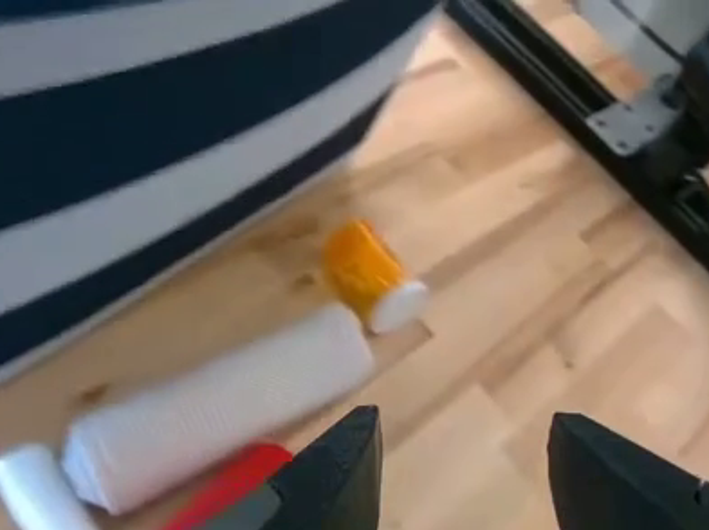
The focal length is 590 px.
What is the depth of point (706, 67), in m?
0.459
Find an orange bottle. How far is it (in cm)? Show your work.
Position in the image: (363, 271)
Endpoints: (329, 232), (408, 322)
Size in pixels = sqrt((408 - 329)^2 + (322 - 232)^2) = 120 px
Real size ≈ 8.3 cm
Distance = focal length * real size / size in pixels = 590 * 8.3 / 120 = 40.8 cm
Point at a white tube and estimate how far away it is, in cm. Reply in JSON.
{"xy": [219, 419], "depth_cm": 30.4}
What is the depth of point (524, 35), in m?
0.622
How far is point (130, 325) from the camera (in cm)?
35.0
